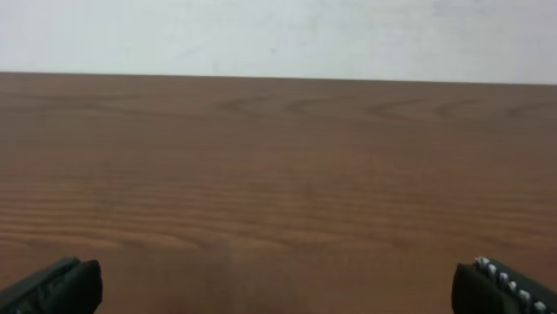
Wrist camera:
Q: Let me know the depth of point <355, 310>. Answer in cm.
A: Around 27.7cm.
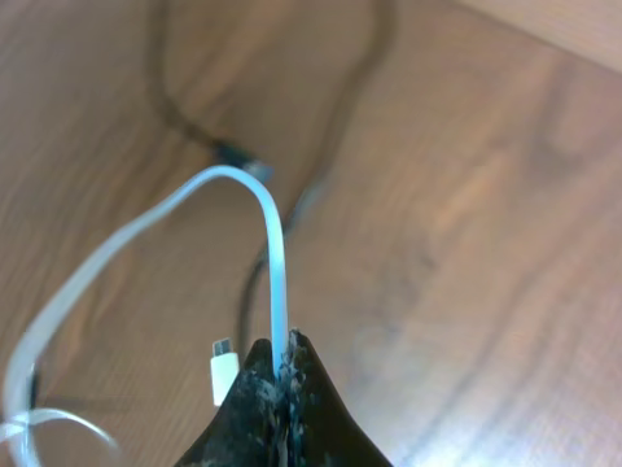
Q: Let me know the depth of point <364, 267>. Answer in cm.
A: Around 29.4cm.
